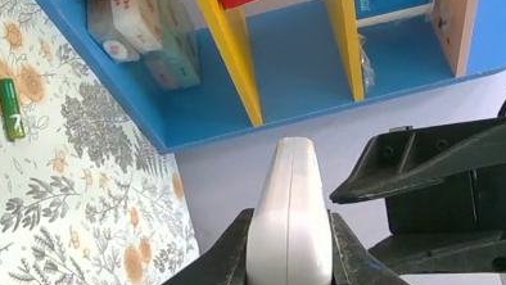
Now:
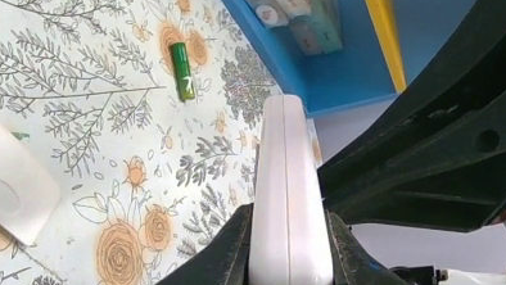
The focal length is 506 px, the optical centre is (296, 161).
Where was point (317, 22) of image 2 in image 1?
[172, 58]
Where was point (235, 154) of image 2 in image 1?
[78, 194]
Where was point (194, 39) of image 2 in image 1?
[27, 74]
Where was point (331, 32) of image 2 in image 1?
[188, 68]
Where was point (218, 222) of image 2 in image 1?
[57, 267]
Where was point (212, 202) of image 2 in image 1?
[48, 246]
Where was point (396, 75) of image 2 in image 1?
[251, 110]
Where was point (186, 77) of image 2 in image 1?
[15, 115]
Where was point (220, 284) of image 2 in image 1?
on the gripper
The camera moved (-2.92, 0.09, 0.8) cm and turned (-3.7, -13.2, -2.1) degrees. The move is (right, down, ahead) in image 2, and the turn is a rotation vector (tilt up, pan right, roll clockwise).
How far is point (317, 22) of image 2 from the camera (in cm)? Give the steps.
Same point in image 1: (172, 58)
Lens distortion: small
With the camera's turn undone = (172, 58) rotated by (3.7, 13.2, 2.1) degrees = (294, 24)
Shift in x = 294 − 317 = -23 px
Pixels from centre = 294 − 296 = -2 px
Depth = (focal length × move right − pixels from centre × move ahead) ÷ shift = (506 × (-2.92) − (-2) × 0.8) ÷ (-23) = (-1477.52 − (-1.6)) ÷ (-23) = -1475.92 ÷ (-23) = 64.2 cm
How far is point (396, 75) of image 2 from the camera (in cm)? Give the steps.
Same point in image 1: (251, 110)
Lens distortion: small
With the camera's turn undone = (251, 110) rotated by (3.7, 13.2, 2.1) degrees = (371, 77)
Shift in x = 371 − 396 = -25 px
Pixels from centre = 371 − 296 = 75 px
Depth = (focal length × move right − pixels from centre × move ahead) ÷ shift = (506 × (-2.92) − 75 × 0.8) ÷ (-25) = (-1477.52 − 60) ÷ (-25) = -1537.52 ÷ (-25) = 61.5 cm
